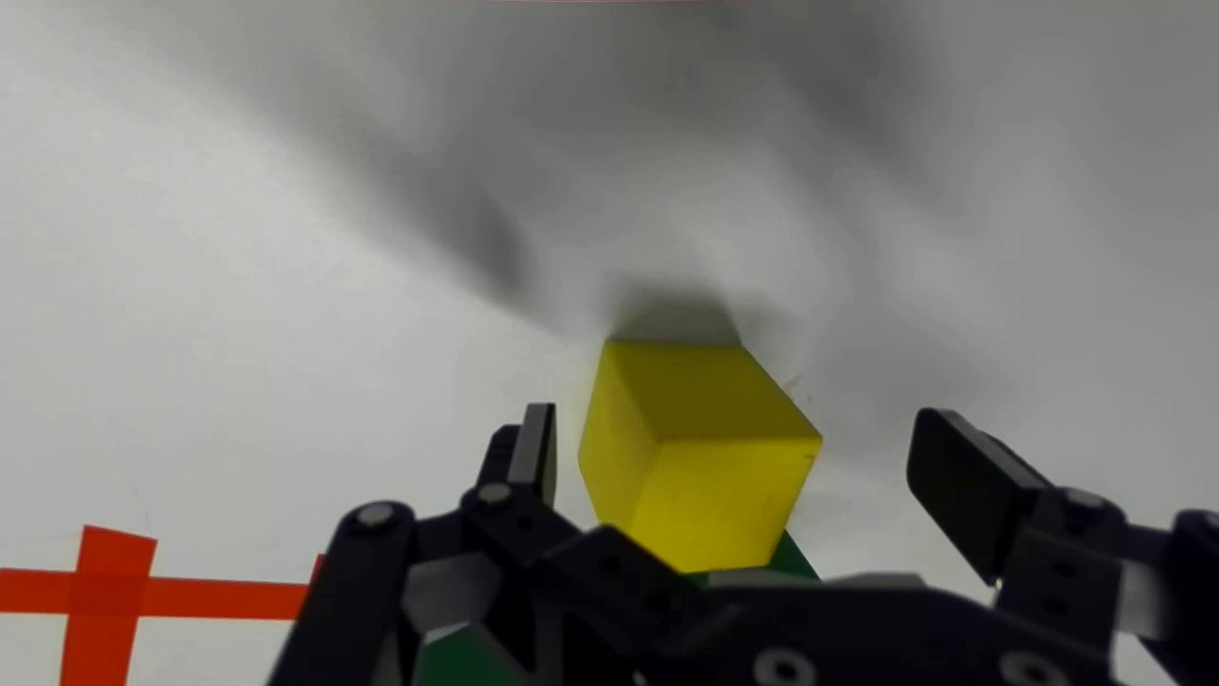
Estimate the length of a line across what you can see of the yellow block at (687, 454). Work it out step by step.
True size: about 6.7 cm
Edges: (583, 430), (803, 481)
Size in the image = sqrt((803 - 583)^2 + (481 - 430)^2) = 226 px
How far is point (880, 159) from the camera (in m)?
0.195
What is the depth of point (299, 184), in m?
0.155
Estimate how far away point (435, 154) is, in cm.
16.0
